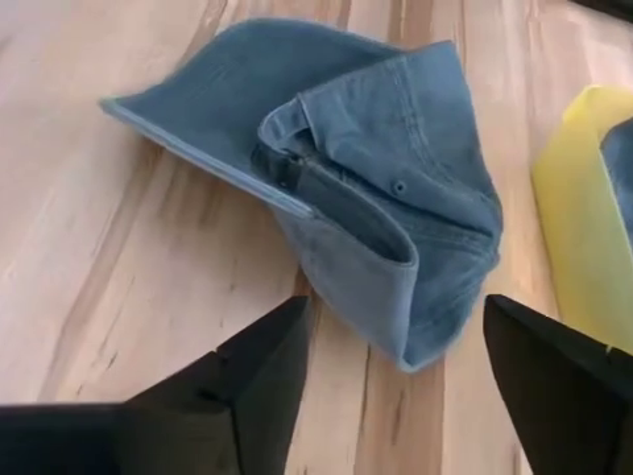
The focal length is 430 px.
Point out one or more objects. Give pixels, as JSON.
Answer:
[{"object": "folded crown", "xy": [383, 210]}]

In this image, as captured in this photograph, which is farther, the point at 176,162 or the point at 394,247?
the point at 176,162

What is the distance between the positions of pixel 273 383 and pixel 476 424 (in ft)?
0.596

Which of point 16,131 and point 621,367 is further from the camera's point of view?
point 16,131

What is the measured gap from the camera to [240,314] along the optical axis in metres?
0.222

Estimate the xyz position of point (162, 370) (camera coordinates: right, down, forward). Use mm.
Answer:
(-70, 61, 206)

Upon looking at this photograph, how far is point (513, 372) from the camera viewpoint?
3.38 inches

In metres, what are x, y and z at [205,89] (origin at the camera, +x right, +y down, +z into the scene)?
(-0.068, -0.091, 0.271)

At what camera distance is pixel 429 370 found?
0.733ft

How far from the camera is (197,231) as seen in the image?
0.238 metres

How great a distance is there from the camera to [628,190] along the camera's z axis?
10.95 inches

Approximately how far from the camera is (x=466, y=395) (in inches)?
8.65

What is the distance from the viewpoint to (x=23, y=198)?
0.232 m

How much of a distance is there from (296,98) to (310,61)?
4.3 centimetres

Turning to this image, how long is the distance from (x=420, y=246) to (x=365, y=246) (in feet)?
0.275

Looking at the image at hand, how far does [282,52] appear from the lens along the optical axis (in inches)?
11.15

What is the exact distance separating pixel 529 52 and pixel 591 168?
0.600ft

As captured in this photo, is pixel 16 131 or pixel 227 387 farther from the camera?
pixel 16 131
